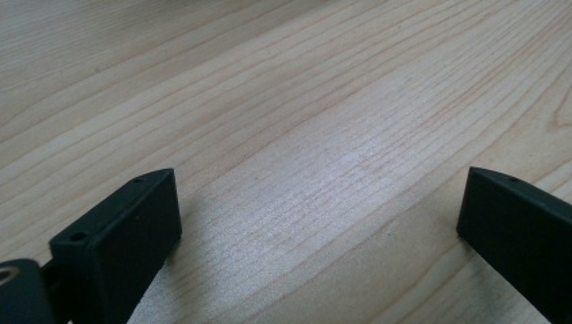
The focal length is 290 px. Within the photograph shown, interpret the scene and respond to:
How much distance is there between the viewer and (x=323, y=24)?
0.598ft

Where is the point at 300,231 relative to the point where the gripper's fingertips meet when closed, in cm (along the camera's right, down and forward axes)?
(-0.4, 2.1, 0.9)

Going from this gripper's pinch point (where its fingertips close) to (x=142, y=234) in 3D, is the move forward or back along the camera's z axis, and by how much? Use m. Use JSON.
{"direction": "back", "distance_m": 0.040}

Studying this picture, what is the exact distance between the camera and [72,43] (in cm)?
17.8

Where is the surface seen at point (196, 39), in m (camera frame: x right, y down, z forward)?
(-0.055, -0.075, 0.177)

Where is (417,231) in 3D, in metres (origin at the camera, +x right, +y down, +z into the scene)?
(0.055, 0.029, 0.122)

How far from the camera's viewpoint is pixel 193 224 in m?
0.124

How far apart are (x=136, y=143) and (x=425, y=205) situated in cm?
13.8

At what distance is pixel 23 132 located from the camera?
147 millimetres

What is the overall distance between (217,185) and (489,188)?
0.102 meters

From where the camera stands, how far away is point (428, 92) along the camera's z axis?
15.6 centimetres

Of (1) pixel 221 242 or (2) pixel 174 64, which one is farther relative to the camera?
(2) pixel 174 64

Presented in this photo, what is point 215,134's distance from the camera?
145mm

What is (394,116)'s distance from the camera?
0.149 meters

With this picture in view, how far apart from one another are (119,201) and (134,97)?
10.5 cm

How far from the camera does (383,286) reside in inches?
4.41

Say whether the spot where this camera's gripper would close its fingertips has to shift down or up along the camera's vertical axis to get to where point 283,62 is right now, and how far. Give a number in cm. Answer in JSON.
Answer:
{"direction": "up", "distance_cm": 6.4}

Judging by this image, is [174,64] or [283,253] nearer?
[283,253]

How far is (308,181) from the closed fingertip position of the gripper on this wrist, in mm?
19

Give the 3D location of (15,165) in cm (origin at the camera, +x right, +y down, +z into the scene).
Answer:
(-12.9, 0.1, 13.9)

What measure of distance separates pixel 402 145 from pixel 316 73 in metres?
0.061

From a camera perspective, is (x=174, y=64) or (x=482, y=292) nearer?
(x=482, y=292)

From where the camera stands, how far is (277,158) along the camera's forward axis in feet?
0.454

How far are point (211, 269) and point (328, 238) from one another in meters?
0.049

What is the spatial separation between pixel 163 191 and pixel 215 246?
0.146 feet
